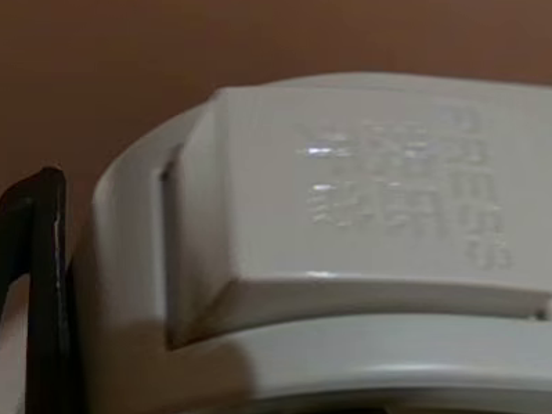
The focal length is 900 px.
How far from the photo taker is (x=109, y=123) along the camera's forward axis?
0.564 m

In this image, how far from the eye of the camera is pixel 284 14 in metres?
0.491

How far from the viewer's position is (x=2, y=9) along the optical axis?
502mm

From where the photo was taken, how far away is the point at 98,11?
0.498m

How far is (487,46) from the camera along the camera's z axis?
49.6 cm

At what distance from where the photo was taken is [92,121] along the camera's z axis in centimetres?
56.4

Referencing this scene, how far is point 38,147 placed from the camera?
58.5 cm

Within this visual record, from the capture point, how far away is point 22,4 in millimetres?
499
